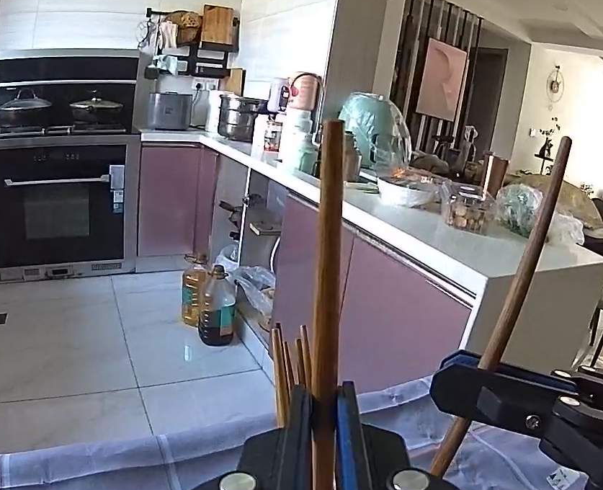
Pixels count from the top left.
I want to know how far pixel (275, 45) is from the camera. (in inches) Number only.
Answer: 88.9
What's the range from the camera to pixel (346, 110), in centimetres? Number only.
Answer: 181.2
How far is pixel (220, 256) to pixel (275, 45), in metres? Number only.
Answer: 1.184
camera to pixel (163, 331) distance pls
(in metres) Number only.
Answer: 1.916
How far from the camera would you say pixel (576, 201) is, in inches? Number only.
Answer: 77.8
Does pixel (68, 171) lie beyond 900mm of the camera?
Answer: yes
